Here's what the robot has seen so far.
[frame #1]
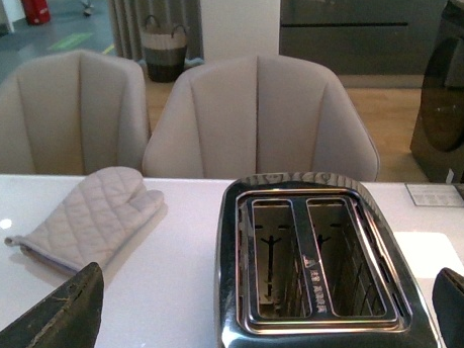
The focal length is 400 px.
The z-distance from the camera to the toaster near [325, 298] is 291 millimetres.
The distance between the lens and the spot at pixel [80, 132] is 1030 millimetres.
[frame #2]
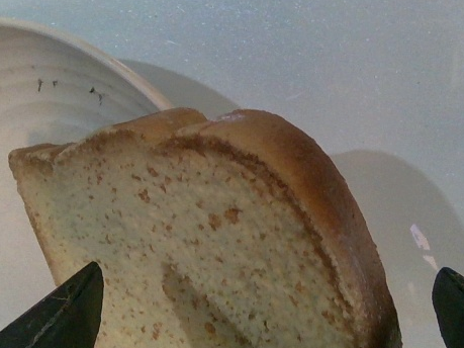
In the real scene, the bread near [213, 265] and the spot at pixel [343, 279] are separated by 36 millimetres, point to point.
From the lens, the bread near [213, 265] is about 100 millimetres away.
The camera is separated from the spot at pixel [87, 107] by 170 millimetres.
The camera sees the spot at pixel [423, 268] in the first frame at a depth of 581 millimetres.
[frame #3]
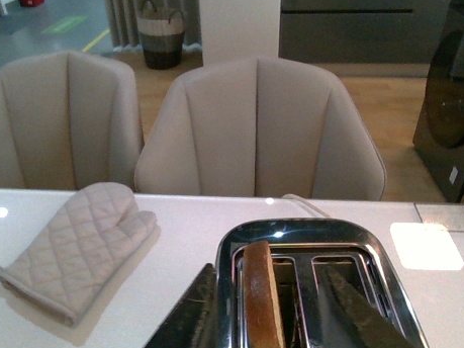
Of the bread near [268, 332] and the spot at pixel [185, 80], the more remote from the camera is the spot at pixel [185, 80].
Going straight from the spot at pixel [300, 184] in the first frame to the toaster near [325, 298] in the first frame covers 149 millimetres.
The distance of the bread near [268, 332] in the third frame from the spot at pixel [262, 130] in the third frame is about 668 millimetres.
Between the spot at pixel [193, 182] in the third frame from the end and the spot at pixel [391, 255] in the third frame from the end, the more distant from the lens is the spot at pixel [193, 182] in the third frame from the end.
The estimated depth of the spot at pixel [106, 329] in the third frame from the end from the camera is 497 millimetres.
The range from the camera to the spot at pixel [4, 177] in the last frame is 979 millimetres.
